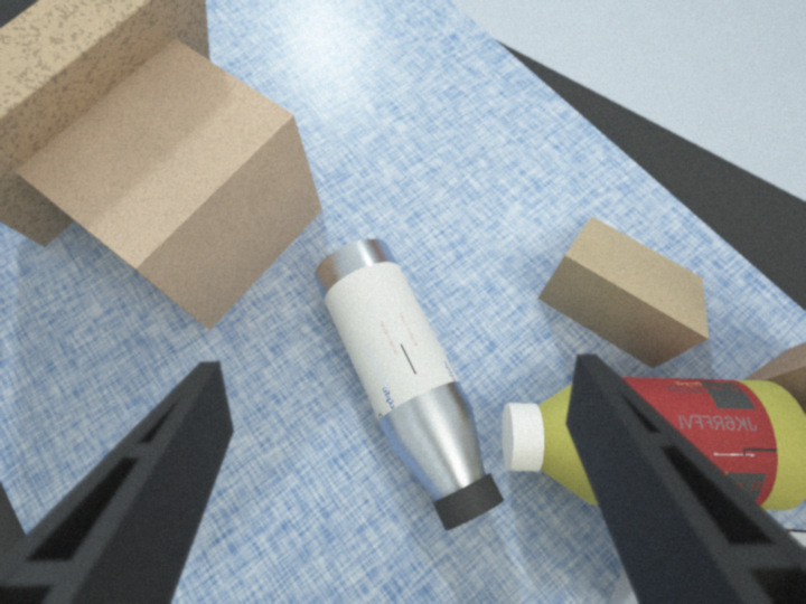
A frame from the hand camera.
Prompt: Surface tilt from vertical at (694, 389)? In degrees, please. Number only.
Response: 45

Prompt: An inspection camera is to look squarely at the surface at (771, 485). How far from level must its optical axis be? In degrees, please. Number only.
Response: 47

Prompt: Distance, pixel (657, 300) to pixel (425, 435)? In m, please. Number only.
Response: 0.12

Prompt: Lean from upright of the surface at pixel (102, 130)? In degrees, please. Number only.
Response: 90

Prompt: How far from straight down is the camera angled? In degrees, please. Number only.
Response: 21

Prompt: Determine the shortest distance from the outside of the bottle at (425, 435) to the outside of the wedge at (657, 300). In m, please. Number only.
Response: 0.07

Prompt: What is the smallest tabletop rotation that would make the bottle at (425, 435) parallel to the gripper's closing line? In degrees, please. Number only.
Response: 66

